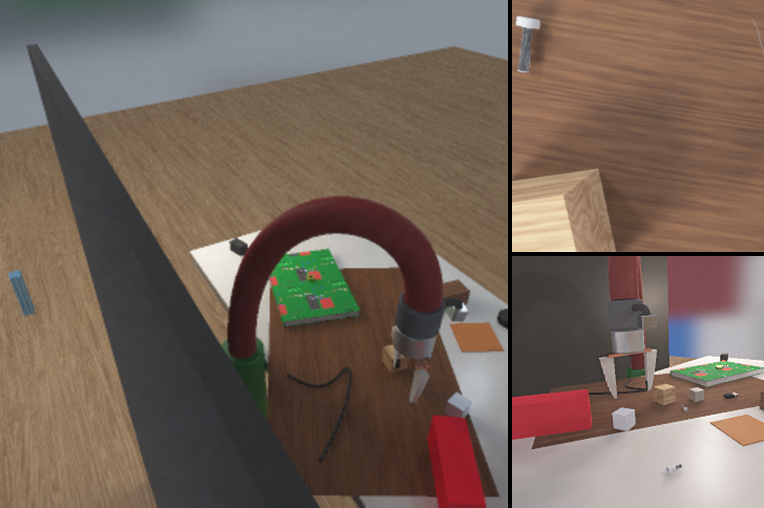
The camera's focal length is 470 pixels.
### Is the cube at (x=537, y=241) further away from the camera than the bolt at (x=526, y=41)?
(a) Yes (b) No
(b)

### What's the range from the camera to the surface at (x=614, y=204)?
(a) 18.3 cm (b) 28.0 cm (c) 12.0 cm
(a)

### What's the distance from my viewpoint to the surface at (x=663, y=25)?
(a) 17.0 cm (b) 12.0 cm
(a)

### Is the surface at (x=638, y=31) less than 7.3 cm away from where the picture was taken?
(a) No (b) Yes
(a)

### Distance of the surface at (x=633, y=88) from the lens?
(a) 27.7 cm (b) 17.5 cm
(b)

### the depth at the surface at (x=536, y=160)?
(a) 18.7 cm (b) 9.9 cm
(a)

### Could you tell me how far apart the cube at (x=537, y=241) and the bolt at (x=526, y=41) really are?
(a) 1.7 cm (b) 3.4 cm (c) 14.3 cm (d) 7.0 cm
(d)

